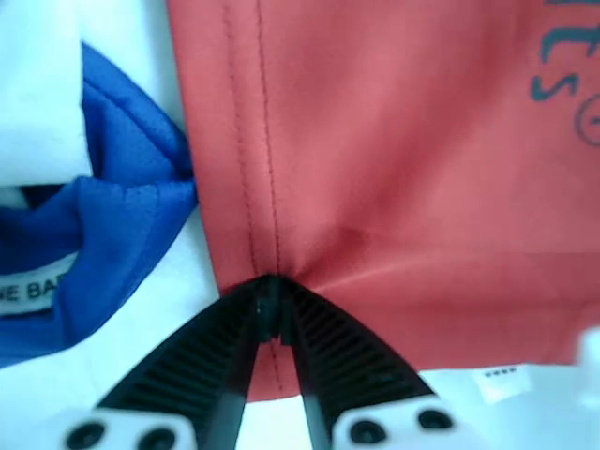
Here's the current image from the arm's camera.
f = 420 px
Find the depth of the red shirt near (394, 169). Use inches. 4.3 inches
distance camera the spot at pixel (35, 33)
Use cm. 8.0 centimeters
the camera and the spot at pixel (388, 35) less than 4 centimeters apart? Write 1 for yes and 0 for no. 0
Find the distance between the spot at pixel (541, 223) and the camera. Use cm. 11.9 centimeters
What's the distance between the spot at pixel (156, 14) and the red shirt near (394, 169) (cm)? 6.5 centimeters
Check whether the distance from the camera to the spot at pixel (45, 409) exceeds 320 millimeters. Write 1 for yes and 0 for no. 0
